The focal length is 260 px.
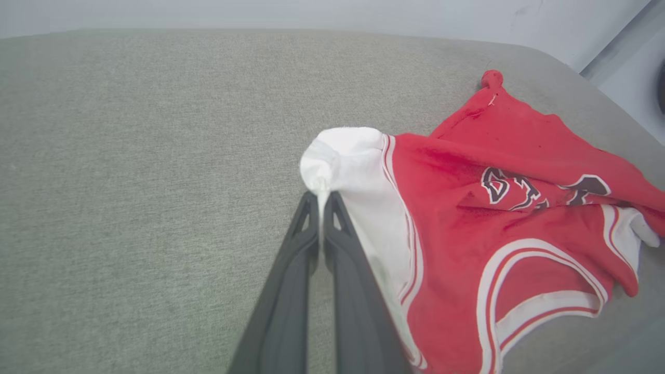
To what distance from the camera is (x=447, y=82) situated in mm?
354

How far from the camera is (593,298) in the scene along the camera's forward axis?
0.21 m

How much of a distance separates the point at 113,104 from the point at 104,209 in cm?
11.8

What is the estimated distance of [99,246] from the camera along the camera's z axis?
0.544ft

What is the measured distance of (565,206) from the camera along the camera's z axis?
24.4 cm

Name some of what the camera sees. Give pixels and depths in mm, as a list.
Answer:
- rumpled garment (467, 223): 221 mm

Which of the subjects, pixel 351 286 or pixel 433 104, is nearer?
pixel 351 286

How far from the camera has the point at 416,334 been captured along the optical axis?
0.17m

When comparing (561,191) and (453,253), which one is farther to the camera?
(561,191)

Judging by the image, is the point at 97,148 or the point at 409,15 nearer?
the point at 97,148

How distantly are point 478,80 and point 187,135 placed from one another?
39.7 centimetres

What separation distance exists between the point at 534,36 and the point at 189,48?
0.97m

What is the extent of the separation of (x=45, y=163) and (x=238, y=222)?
16.5 centimetres

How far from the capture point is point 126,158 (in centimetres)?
20.4

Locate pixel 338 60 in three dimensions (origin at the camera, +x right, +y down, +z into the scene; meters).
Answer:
(0.011, -0.163, 0.346)

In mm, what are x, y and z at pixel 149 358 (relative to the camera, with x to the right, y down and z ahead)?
(-106, 105, 143)

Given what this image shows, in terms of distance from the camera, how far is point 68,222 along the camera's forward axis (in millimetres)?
170

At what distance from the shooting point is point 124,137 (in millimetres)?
216
